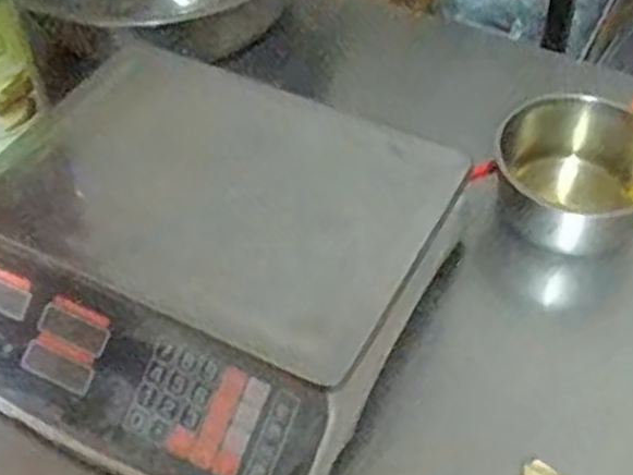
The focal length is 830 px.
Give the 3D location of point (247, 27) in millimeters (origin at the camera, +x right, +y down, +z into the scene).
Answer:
(-68, -209, 833)

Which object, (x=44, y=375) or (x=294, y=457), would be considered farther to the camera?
(x=44, y=375)

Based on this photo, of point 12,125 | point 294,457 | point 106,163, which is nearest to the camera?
point 294,457

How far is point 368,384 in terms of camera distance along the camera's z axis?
0.545 metres

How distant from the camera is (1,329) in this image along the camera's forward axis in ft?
1.985

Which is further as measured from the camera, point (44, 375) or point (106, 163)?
point (106, 163)

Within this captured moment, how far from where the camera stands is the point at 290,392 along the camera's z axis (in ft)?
1.781

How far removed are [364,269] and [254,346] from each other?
0.297 feet

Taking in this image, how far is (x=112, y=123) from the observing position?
66.2 centimetres

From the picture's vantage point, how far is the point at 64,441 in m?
0.581

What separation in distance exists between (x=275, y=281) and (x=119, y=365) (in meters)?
0.125

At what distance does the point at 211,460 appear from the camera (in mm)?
550

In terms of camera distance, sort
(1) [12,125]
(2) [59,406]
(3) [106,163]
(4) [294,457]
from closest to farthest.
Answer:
(4) [294,457]
(2) [59,406]
(3) [106,163]
(1) [12,125]

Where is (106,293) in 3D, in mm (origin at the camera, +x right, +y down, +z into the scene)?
(-150, 40, 596)

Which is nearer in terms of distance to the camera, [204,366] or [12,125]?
[204,366]

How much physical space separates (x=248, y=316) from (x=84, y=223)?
0.162 m

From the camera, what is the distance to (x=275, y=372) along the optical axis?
1.802 ft

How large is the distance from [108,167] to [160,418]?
0.207 m

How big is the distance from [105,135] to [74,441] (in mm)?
237

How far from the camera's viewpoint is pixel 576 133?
708 millimetres

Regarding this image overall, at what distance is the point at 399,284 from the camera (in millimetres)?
549

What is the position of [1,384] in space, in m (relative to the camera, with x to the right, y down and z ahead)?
(-0.223, 0.104, 0.595)

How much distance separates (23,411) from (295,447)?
7.92 inches
